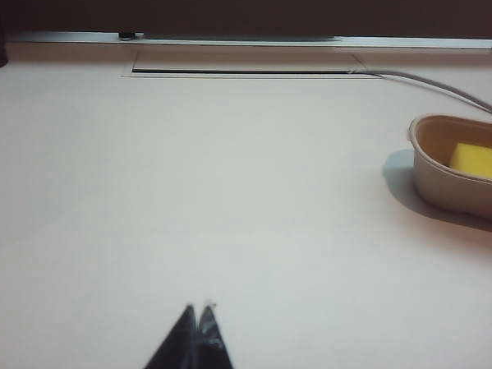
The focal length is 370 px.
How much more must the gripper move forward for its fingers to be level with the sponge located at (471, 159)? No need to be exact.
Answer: 23 cm more.
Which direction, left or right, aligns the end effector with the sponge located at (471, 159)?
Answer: For the sponge located at (471, 159), it's right.
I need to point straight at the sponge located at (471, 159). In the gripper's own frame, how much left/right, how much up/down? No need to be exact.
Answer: It's 21 cm to the right and 7 cm down.
